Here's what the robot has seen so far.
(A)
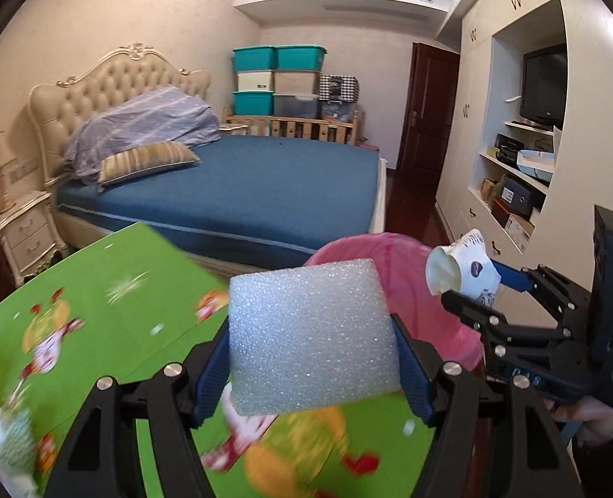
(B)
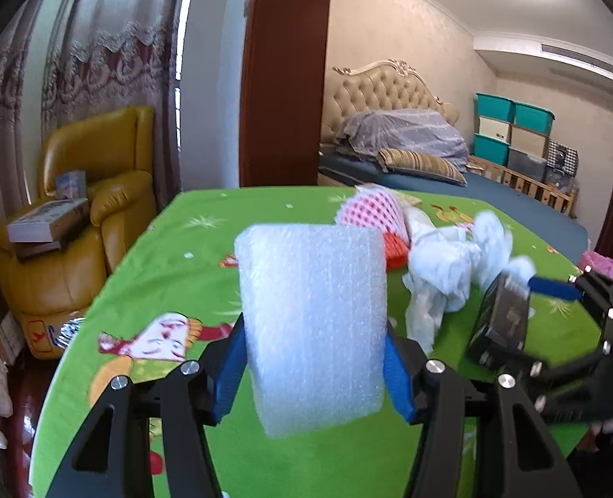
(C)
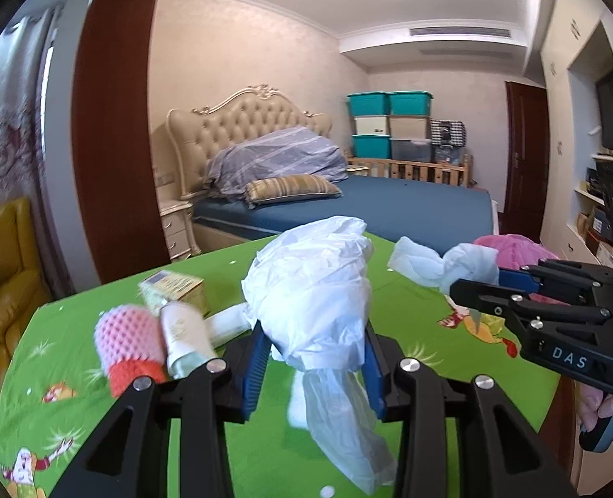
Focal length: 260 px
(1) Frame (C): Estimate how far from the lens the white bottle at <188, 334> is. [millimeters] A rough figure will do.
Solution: 221
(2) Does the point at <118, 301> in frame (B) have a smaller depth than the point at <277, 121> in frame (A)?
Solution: Yes.
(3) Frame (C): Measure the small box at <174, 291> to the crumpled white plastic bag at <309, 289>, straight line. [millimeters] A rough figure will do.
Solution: 257
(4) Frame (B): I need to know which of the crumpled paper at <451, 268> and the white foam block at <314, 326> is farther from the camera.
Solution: crumpled paper
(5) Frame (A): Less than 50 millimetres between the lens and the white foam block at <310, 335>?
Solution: No.
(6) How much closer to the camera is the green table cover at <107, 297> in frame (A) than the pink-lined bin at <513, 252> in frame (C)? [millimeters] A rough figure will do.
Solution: 185
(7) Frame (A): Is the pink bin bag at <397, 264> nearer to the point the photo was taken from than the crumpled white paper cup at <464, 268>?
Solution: No.
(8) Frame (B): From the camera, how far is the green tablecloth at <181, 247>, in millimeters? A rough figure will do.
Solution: 314
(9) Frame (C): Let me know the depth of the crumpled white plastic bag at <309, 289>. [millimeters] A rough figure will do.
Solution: 96
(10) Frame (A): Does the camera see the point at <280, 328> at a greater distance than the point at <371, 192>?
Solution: No.
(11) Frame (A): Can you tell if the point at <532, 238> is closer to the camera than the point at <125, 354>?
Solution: No.
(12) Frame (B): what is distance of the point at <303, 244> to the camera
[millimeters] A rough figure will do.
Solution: 94
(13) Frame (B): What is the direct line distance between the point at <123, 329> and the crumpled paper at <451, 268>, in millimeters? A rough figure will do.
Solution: 299
